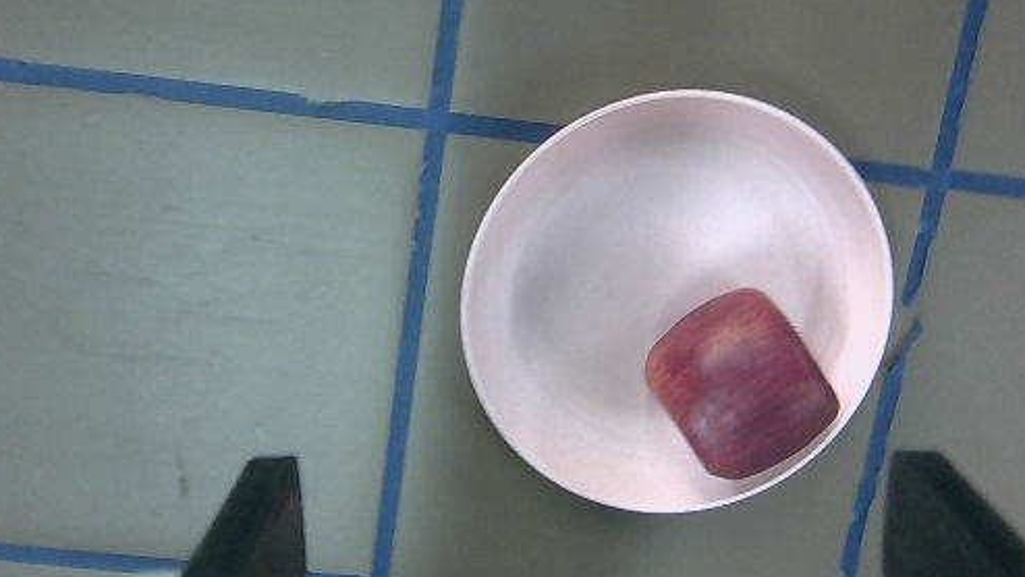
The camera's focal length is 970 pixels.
Q1. Can you estimate how wide the bowl actually is?
a) 5.0cm
b) 39.0cm
c) 19.6cm
d) 9.9cm
A1. c

Q2. What's the depth of the bowl in this frame?
a) 24.8cm
b) 13.5cm
c) 45.6cm
A2. c

